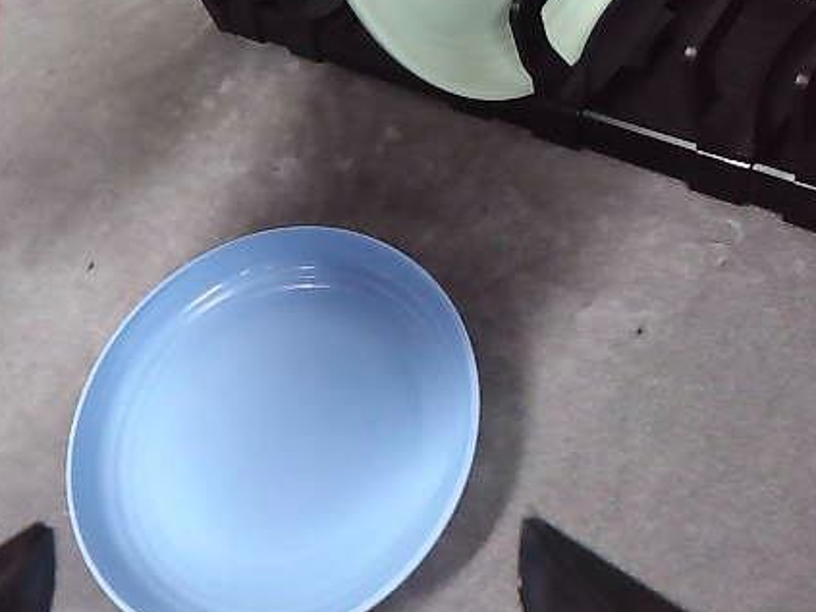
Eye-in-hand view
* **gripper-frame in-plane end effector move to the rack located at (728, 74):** 0.187 m right; 0.044 m up
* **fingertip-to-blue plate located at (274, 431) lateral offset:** 0.004 m left
